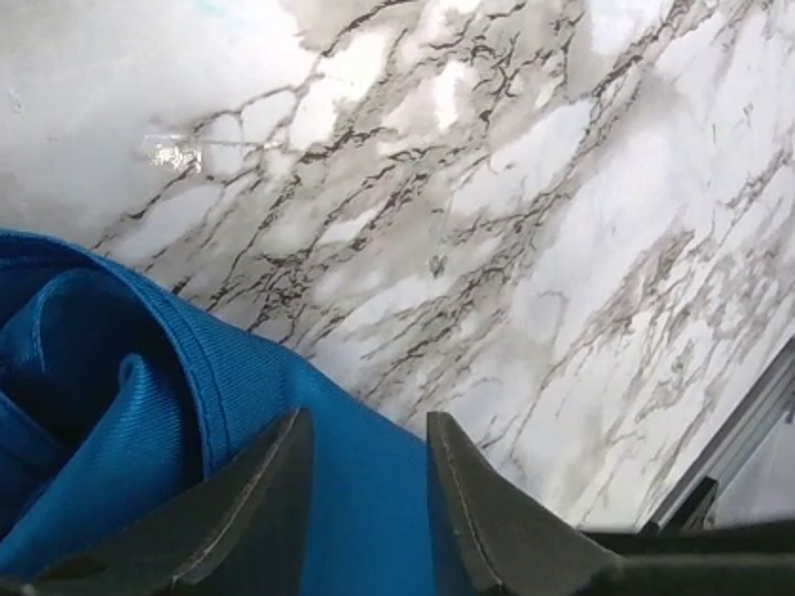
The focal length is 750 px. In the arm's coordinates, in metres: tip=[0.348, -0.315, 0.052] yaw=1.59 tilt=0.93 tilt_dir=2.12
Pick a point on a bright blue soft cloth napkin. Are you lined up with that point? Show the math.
Bright blue soft cloth napkin: pixel (54, 395)
Where the gripper would land if it went straight down: (307, 398)
Gap right in the picture ≈ -0.049 m
Gap up in the picture ≈ 0.020 m
Picture right, in the arm's axes = (cos(yaw), sin(yaw)) = (cos(1.59), sin(1.59)) = (-0.019, 1.000)
Picture up, in the arm's axes = (-sin(yaw), cos(yaw)) = (-1.000, -0.019)
Move = gap right · picture right + gap up · picture up = -0.049 · (-0.019, 1.000) + 0.020 · (-1.000, -0.019) = (-0.019, -0.049) m
New position = tip + move = (0.348, -0.315) + (-0.019, -0.049) = (0.329, -0.364) m
Length of the move = √((-0.019)² + (-0.049)²) = 0.053 m
Lined up (within 0.02 m)? 0.053 ≥ 0.02, so no
